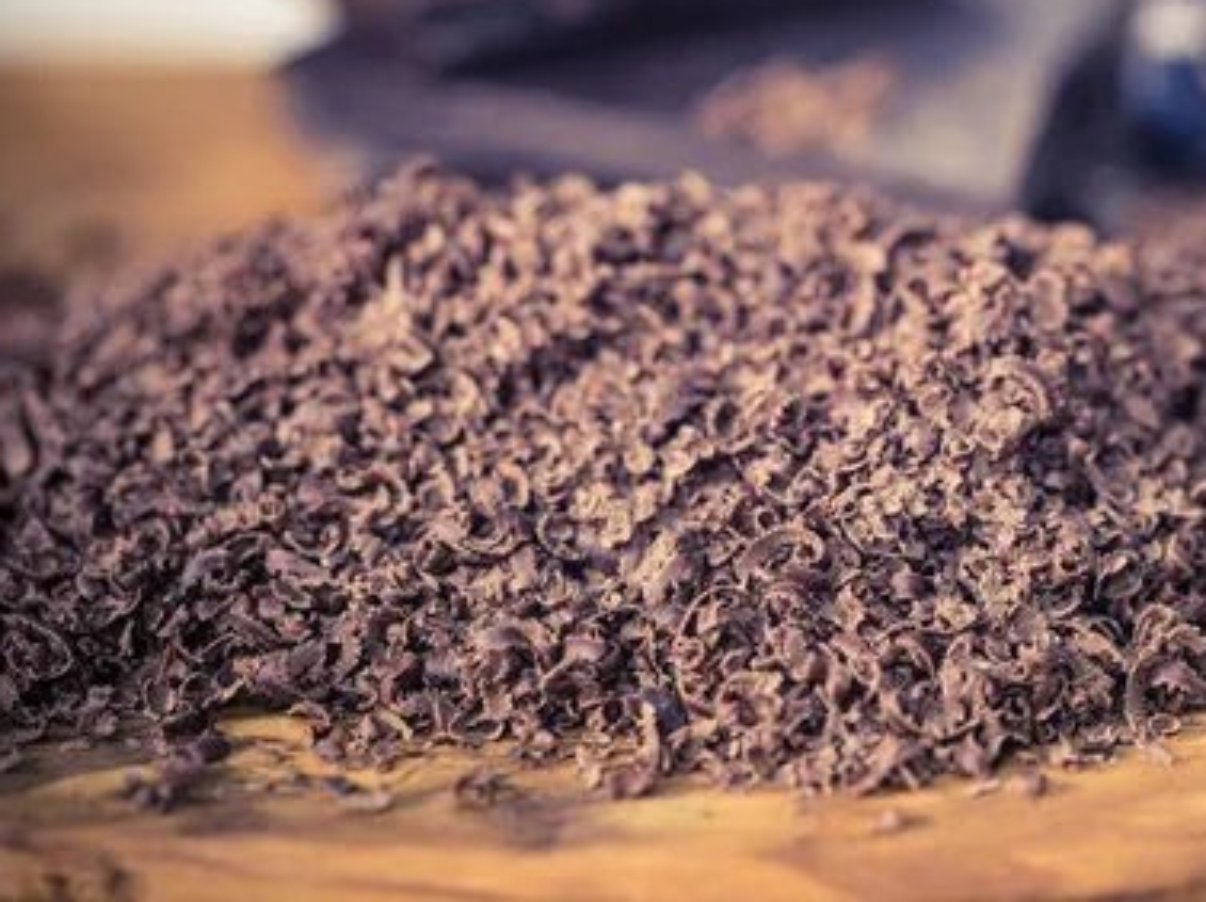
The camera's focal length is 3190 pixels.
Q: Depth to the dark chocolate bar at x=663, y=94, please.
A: 27.5 centimetres
